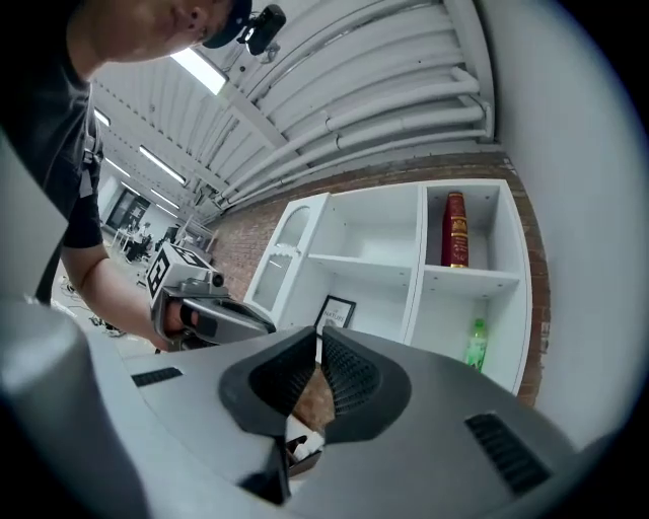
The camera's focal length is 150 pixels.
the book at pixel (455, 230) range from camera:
0.4 m
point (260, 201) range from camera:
2.3 m
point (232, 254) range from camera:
1.9 m
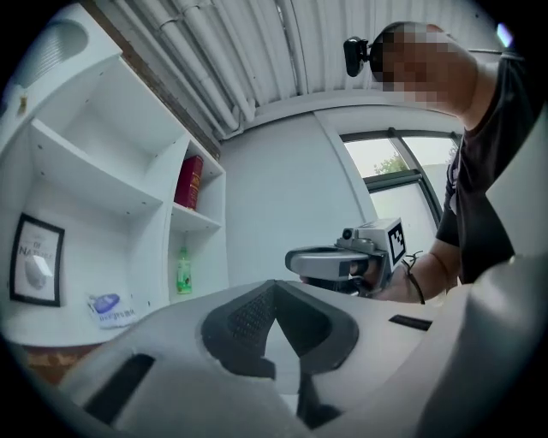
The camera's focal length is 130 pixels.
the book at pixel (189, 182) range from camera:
0.4 m
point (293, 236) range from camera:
0.8 m
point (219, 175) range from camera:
0.7 m
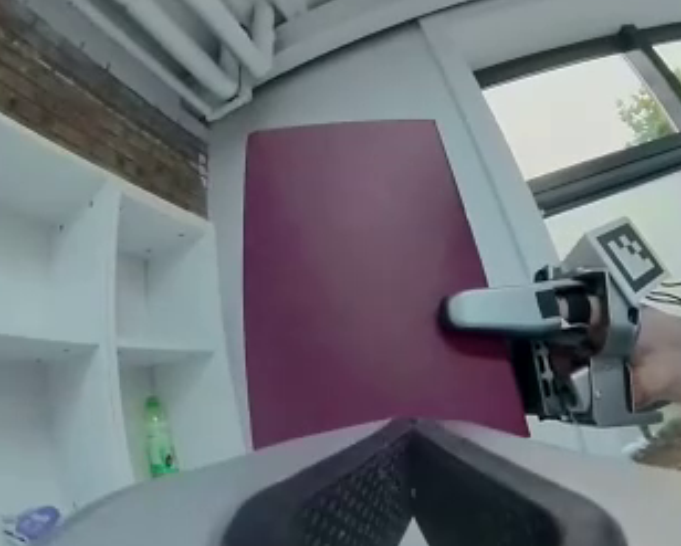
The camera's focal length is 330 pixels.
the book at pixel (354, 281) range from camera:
0.2 m
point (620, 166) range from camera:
1.0 m
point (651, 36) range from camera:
1.0 m
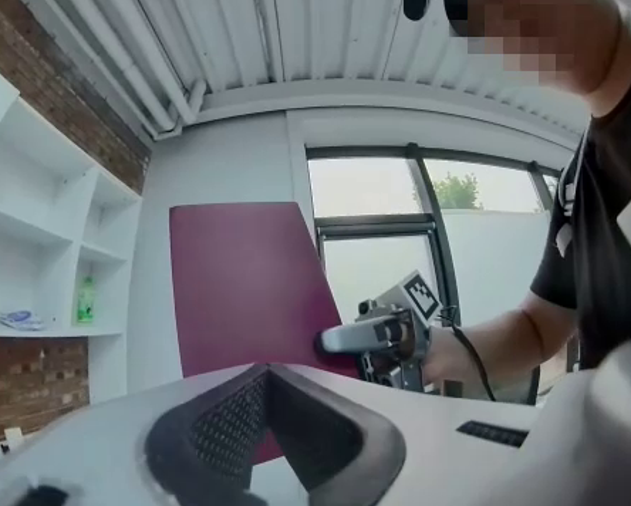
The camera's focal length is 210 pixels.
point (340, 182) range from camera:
1.7 m
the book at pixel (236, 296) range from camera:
0.2 m
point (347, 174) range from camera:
1.7 m
